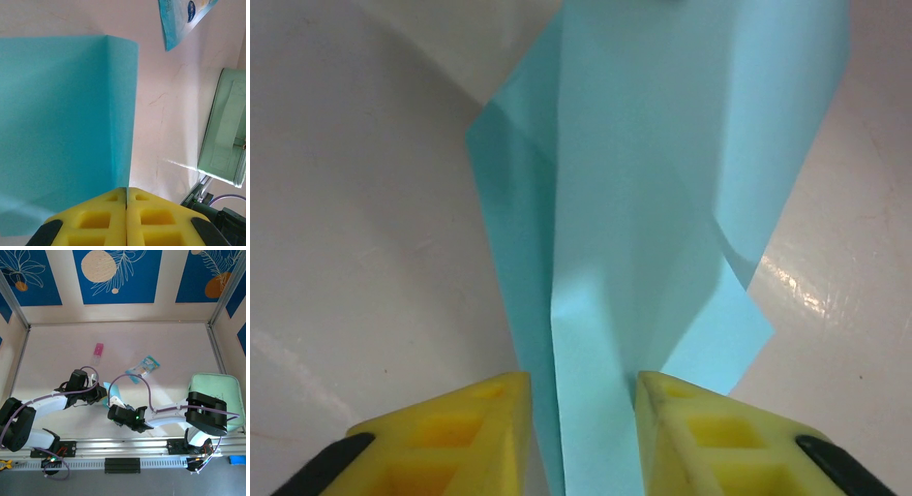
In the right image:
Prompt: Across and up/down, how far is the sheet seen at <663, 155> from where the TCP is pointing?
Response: right 2.5 cm, then up 4.1 cm

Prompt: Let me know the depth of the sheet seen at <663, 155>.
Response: 12.9 cm

